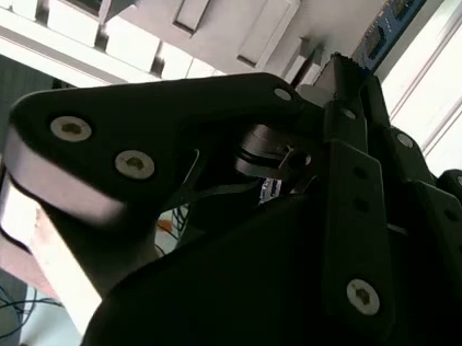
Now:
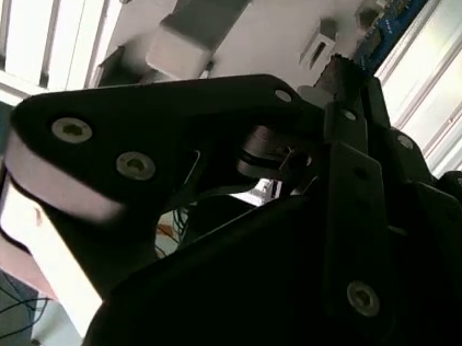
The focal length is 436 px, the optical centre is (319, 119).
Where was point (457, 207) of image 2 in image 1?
on the gripper
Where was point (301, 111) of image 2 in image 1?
on the gripper
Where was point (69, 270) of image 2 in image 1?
on the gripper
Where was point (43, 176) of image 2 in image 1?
on the gripper
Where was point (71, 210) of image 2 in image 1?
on the gripper
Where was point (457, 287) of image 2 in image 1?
on the gripper
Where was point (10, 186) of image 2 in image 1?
on the gripper
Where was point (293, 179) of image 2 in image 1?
on the gripper
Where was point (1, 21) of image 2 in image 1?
out of view
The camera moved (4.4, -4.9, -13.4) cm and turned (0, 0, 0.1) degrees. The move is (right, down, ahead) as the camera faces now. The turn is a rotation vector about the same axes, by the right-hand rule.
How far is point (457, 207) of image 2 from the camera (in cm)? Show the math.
In image 1: it moves with the camera, so can't triangulate
Depth ≈ 10.1 cm
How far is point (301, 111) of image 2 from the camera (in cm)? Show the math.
In image 1: it moves with the camera, so can't triangulate
Depth ≈ 11.6 cm
